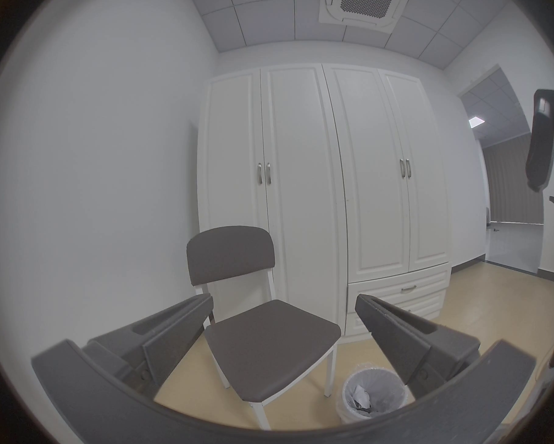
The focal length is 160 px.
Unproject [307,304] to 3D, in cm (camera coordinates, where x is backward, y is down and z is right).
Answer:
(-80.4, 45.3, 16.7)

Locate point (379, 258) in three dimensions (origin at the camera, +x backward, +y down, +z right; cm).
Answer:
(-75.5, 19.9, 55.4)

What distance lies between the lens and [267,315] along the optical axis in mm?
583

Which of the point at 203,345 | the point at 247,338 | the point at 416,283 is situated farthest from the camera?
the point at 203,345

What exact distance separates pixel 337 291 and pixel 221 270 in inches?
24.06

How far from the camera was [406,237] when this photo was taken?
0.73 m

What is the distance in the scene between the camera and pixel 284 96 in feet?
2.47

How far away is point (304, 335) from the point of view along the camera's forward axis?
447 mm

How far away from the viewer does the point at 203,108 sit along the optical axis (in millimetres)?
800

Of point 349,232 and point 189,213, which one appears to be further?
point 189,213

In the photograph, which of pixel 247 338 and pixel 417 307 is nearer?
pixel 247 338

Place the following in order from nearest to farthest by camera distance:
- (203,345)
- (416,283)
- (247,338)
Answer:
(247,338) → (416,283) → (203,345)

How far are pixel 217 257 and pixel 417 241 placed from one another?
1057 millimetres

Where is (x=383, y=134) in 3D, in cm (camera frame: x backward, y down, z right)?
(-71.2, -49.5, 60.1)

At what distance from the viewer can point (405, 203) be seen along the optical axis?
723mm

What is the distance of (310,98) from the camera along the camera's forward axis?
74.0 cm

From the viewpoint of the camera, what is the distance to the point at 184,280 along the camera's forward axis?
0.94 m

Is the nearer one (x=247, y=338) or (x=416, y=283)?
(x=247, y=338)

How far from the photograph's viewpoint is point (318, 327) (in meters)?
0.48

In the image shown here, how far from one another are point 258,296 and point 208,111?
1127 millimetres

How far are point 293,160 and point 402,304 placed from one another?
1074mm

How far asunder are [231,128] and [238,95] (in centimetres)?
23.2

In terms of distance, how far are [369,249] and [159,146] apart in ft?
4.37
